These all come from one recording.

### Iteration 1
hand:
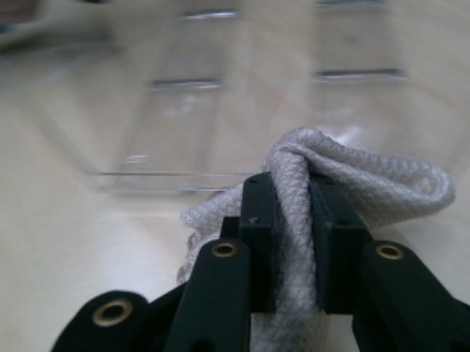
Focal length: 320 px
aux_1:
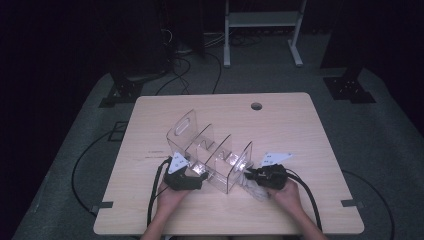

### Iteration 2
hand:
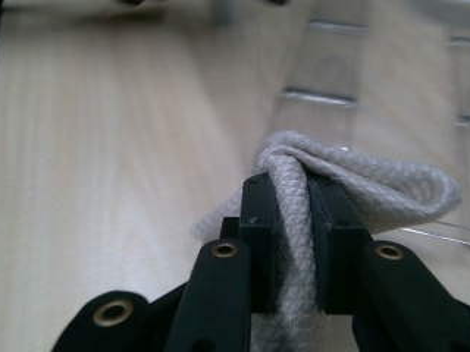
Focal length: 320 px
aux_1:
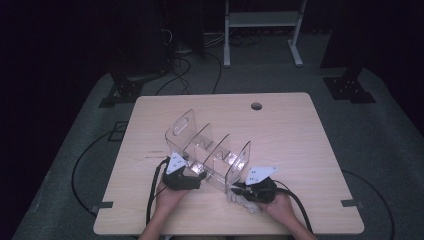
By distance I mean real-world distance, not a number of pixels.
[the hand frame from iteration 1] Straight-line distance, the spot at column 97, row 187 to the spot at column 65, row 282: 4.7 centimetres.
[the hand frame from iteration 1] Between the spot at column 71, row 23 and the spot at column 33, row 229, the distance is 19.8 centimetres.
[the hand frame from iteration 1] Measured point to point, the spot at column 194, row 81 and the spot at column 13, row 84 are 12.8 centimetres apart.
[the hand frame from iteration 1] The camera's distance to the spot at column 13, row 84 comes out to 22.6 centimetres.
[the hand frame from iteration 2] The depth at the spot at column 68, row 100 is 19.4 centimetres.
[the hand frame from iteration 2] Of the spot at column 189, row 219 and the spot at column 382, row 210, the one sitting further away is the spot at column 189, row 219.
